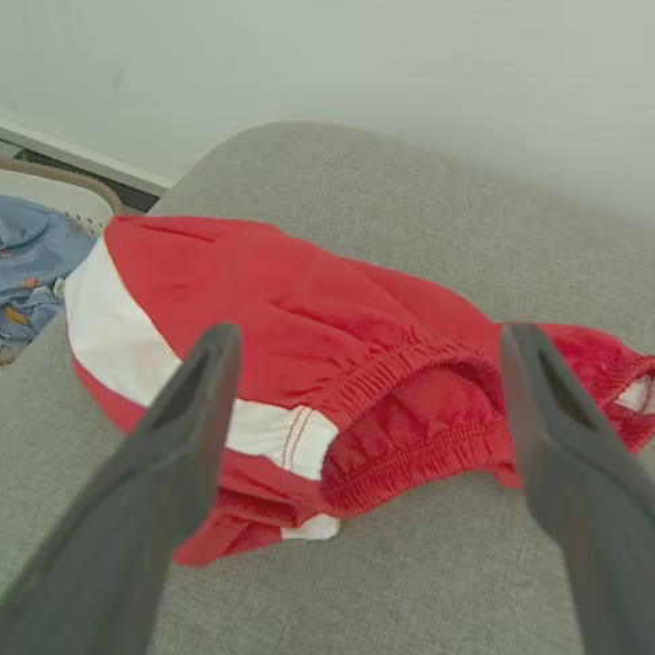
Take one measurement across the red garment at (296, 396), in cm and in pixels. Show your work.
True size ~ 13.7 cm
Edges: (260, 224), (327, 537)
Size in pixels = sqrt((327 - 260)**2 + (537 - 224)**2) = 320 px
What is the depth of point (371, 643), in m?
0.234
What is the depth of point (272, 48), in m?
0.590
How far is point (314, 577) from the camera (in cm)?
24.6
